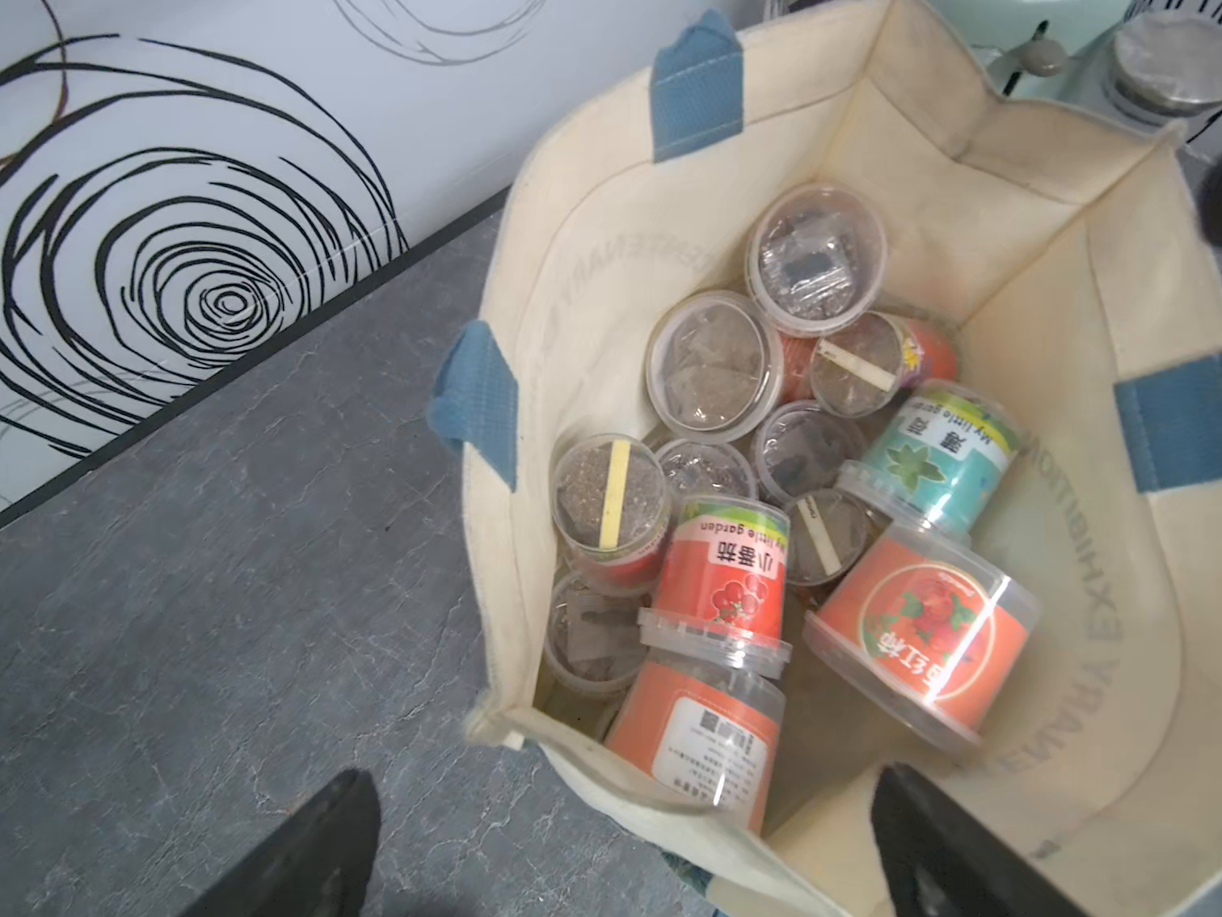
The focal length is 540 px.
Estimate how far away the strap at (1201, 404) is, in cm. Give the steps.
Actual size ≈ 3.7 cm
Opposite edges: (1193, 360), (1215, 479)
Size in pixels = sqrt((1215 - 1193)^2 + (479 - 360)^2) = 121 px
Distance from the camera = focal length * actual size / size in pixels = 540 * 3.7 / 121 = 16.5 cm
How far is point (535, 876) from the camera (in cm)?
31.5
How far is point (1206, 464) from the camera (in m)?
0.175
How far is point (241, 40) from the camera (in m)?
0.332
